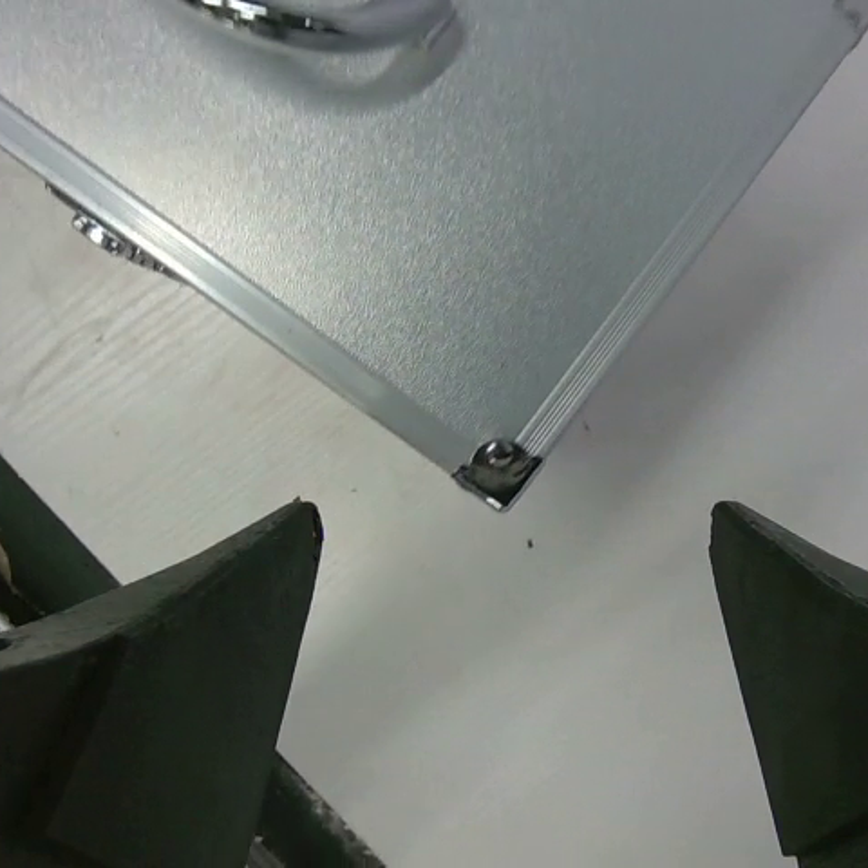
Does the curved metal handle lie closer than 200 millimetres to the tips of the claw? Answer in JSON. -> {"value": true}
